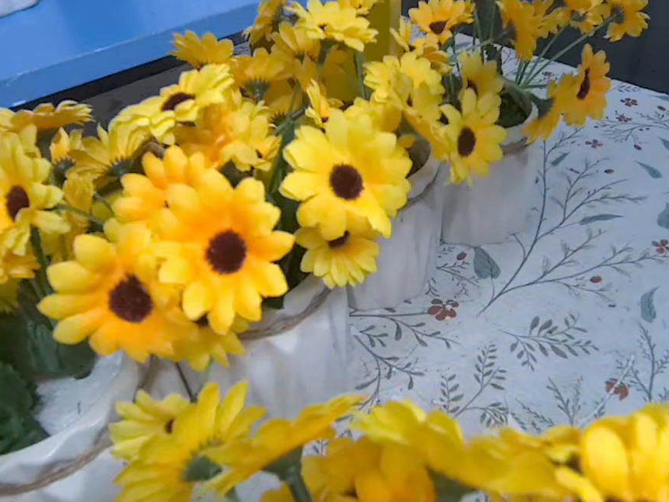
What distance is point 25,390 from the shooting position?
7.78 inches

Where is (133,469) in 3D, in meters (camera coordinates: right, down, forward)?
(-0.049, 0.051, 0.131)

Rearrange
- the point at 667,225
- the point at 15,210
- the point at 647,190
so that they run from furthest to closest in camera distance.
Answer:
the point at 647,190
the point at 667,225
the point at 15,210

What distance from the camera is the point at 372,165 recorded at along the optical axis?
0.164m

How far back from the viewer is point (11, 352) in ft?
0.649

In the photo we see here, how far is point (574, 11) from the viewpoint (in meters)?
0.352

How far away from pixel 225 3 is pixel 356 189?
0.617ft

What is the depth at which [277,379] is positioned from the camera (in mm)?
233

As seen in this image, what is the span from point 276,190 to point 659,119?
42.8 cm

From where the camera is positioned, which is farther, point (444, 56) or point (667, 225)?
point (667, 225)

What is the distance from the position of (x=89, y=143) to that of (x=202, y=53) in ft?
0.248

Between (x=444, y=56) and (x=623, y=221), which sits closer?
(x=444, y=56)

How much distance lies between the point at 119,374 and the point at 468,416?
6.41 inches

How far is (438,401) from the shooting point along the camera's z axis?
0.266 meters

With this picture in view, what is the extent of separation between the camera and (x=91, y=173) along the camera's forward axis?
0.195 m

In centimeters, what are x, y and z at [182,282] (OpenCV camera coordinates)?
(-3.7, 0.7, 13.1)

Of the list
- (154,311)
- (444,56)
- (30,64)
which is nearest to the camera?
(154,311)

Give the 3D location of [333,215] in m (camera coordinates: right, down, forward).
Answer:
(0.000, -0.010, 0.161)

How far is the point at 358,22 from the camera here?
22.2 centimetres

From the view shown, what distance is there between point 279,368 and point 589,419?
15.7cm

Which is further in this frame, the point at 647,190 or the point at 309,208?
the point at 647,190

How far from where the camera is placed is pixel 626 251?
1.104ft

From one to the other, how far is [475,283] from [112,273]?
0.240m
